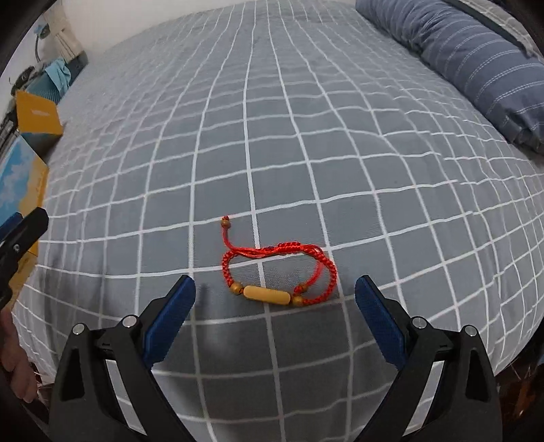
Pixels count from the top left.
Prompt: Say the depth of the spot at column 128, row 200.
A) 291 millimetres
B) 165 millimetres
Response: B) 165 millimetres

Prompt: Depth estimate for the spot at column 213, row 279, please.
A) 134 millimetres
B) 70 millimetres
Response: A) 134 millimetres

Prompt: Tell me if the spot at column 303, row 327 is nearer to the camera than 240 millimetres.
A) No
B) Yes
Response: B) Yes

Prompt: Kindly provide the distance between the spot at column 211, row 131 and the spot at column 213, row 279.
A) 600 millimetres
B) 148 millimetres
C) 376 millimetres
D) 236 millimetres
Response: B) 148 millimetres

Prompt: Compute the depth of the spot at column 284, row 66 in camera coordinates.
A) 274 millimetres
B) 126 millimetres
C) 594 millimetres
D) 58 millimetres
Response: A) 274 millimetres

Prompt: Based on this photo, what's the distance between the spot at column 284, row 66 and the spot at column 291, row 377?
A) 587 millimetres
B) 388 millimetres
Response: B) 388 millimetres

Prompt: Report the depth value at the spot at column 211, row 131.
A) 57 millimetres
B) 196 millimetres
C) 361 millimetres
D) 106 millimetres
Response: B) 196 millimetres

